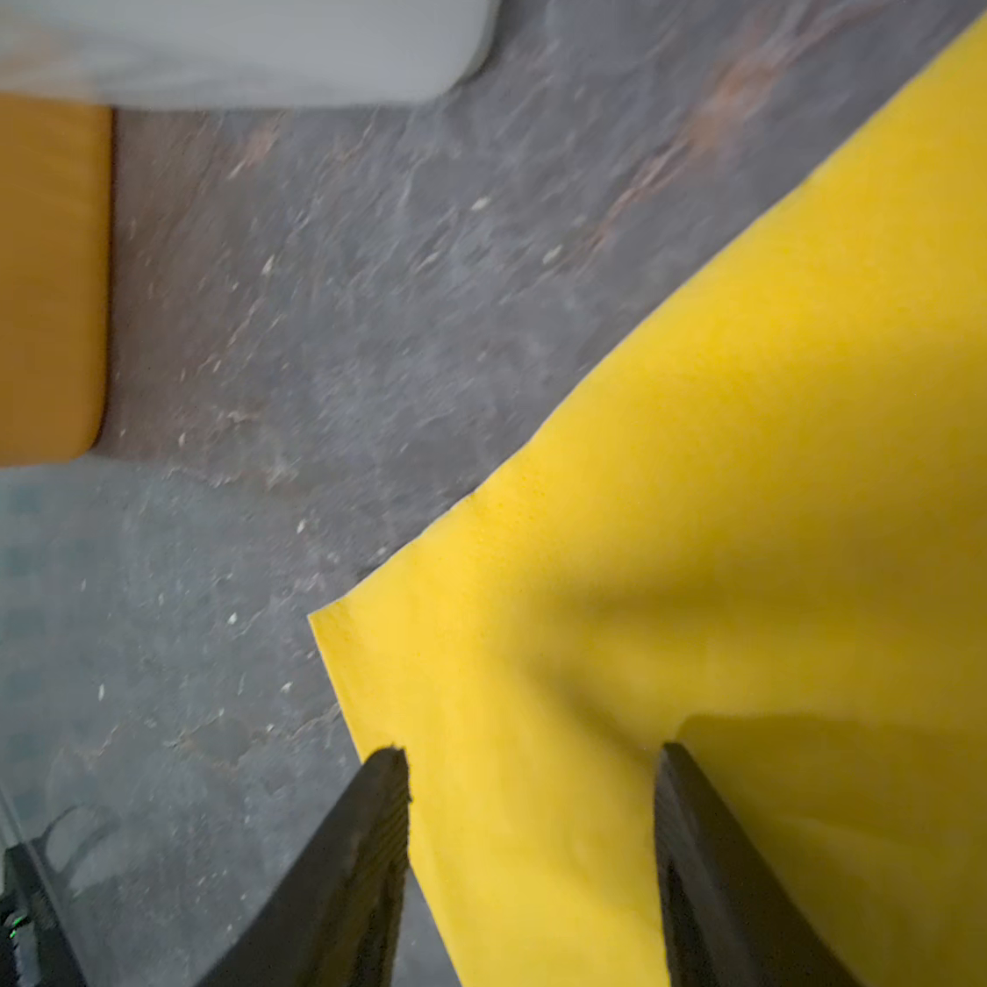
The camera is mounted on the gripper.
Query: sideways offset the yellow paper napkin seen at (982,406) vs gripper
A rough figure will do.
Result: 5 cm to the right or so.
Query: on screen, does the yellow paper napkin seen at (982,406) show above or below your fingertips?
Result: The yellow paper napkin seen at (982,406) appears above the fingertips in the image.
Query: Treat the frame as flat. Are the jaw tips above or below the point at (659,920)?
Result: The jaw tips appear above the point at (659,920) in the frame.
